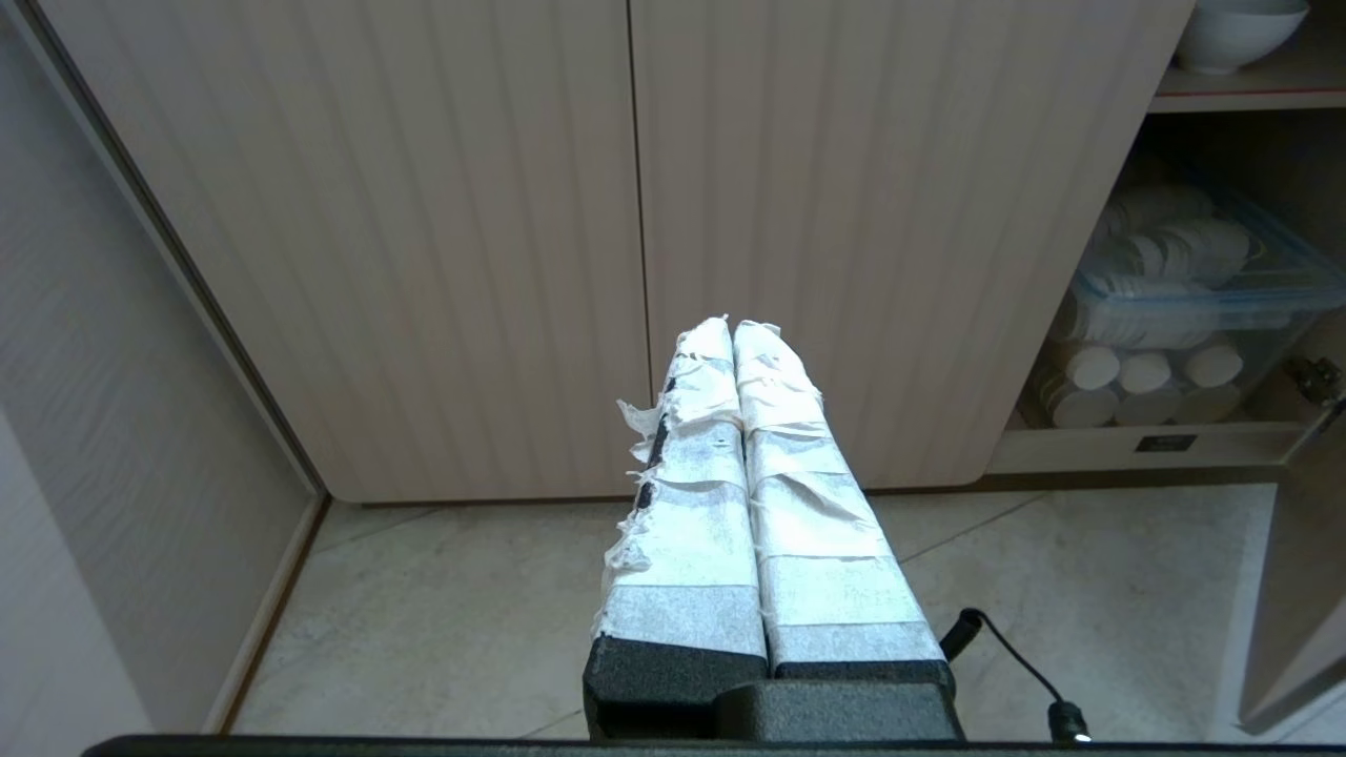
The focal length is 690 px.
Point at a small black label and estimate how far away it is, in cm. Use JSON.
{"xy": [1175, 443], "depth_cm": 86.5}
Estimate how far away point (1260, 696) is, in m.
0.69
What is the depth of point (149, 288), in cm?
65.3
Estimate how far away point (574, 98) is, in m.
0.54
